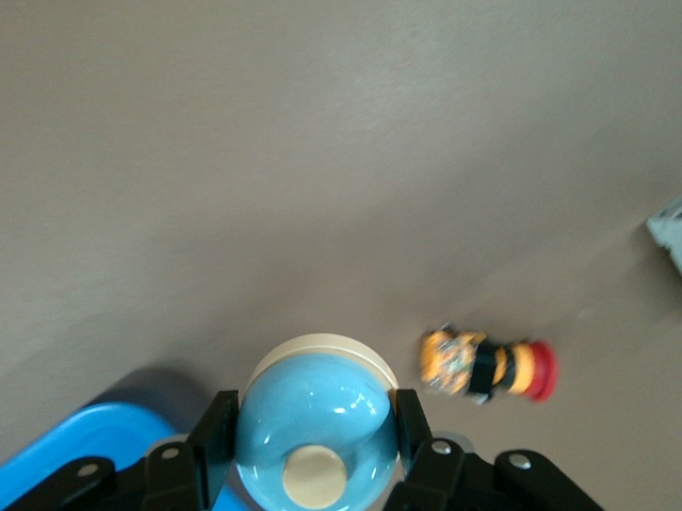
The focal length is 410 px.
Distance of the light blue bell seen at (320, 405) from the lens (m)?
Roughly 0.129 metres from the viewpoint.

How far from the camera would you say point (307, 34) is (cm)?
I'd estimate 23.6 centimetres.

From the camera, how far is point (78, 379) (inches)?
About 10.4 inches from the camera.

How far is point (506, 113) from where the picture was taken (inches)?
It's roughly 9.9 inches from the lens.

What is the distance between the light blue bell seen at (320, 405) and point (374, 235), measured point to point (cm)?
They're about 14.7 centimetres apart.

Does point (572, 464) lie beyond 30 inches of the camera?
No

